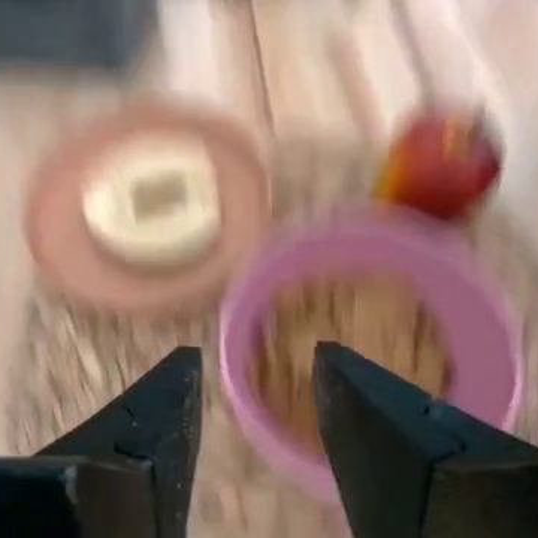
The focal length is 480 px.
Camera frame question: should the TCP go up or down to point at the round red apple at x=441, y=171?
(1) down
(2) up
(2) up
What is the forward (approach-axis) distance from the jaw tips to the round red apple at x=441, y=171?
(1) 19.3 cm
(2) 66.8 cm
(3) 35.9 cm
(1) 19.3 cm
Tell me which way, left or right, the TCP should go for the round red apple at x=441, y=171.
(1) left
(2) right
(2) right
